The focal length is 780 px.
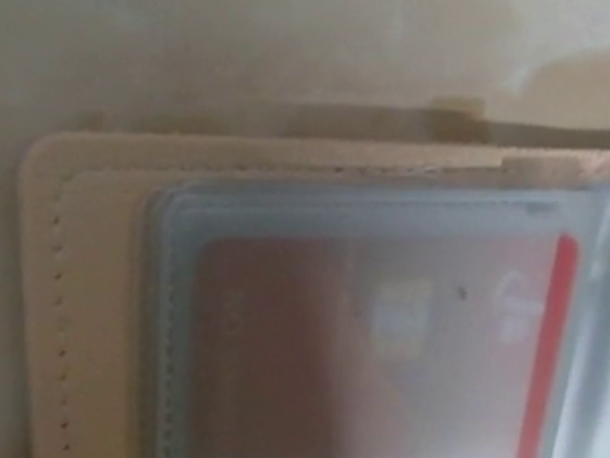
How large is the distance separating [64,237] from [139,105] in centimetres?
1.6

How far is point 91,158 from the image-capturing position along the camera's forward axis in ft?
0.279

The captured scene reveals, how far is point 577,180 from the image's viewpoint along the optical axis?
0.111 m

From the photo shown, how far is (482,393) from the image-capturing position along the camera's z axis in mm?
107

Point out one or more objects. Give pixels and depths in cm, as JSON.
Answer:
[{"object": "red credit card", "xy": [360, 405], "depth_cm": 10.0}]

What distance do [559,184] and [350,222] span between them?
3.4 centimetres

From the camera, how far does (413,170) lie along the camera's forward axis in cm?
10.0

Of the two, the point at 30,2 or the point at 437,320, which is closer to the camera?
the point at 30,2

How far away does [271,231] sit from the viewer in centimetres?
9.1

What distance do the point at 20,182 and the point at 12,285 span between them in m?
0.011

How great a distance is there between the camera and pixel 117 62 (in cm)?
8.5

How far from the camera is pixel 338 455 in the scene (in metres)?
0.101

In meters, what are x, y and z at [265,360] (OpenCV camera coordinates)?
(-0.005, 0.016, 0.094)

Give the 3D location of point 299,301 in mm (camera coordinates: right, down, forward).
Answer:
(-1, 9, 94)

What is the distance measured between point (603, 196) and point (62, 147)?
7.2 cm

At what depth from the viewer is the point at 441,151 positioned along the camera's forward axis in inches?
4.03
